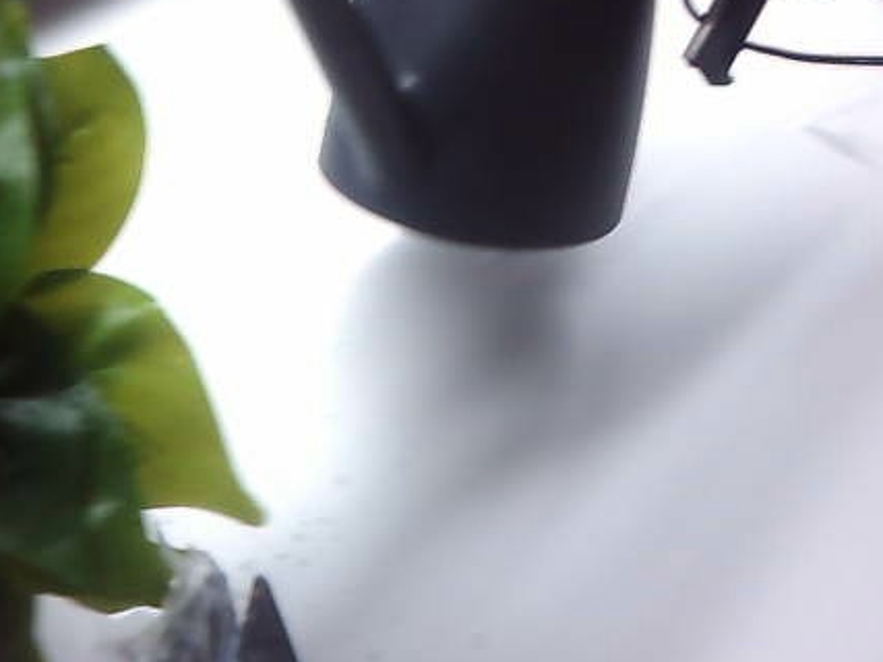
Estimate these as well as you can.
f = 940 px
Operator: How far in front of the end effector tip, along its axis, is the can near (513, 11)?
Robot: That'd be 29.2 centimeters.
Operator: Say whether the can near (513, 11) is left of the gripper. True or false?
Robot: False
